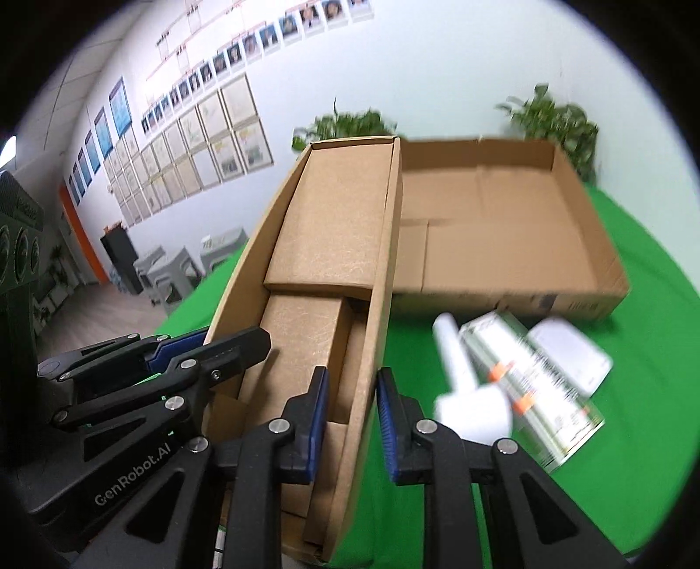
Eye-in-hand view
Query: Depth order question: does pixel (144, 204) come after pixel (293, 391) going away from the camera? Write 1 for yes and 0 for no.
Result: 1
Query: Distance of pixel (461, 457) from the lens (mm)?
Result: It's 60 millimetres away.
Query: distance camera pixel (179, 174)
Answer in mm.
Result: That's 1818 millimetres.
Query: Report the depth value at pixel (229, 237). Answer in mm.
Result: It's roughly 1727 millimetres from the lens.
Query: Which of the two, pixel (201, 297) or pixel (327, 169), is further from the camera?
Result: Pixel (201, 297), I'd say.
